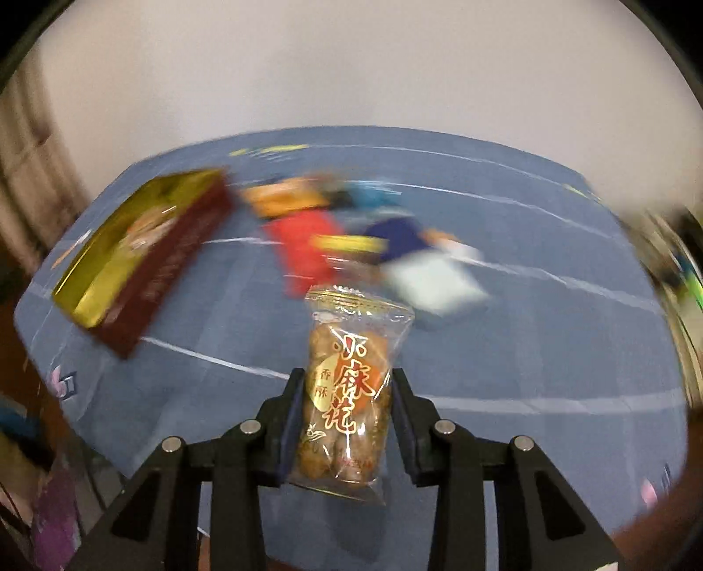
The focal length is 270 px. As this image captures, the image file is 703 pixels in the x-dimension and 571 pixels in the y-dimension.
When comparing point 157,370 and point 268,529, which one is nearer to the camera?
point 268,529

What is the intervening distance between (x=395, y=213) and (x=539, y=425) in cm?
21.9

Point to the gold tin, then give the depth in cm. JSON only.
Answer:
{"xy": [131, 259], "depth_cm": 26.0}

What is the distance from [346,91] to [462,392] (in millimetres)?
529

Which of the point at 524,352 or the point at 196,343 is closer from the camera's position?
the point at 524,352

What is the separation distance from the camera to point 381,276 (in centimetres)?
21.3

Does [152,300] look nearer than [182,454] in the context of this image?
No

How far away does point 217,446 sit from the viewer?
66 millimetres

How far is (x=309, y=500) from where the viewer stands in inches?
4.86

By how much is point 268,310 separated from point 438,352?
0.130 m

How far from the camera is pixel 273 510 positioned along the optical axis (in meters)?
0.119

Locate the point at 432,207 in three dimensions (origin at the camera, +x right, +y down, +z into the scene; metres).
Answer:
(0.095, -0.107, 0.275)

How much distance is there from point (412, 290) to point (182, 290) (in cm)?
20.9

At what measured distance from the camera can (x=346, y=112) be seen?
43.5 centimetres

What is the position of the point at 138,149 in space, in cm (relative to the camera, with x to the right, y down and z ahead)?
(-62.7, -46.6, 52.9)

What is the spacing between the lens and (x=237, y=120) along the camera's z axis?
470 mm

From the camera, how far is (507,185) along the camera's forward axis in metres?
0.310

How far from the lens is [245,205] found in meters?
0.300
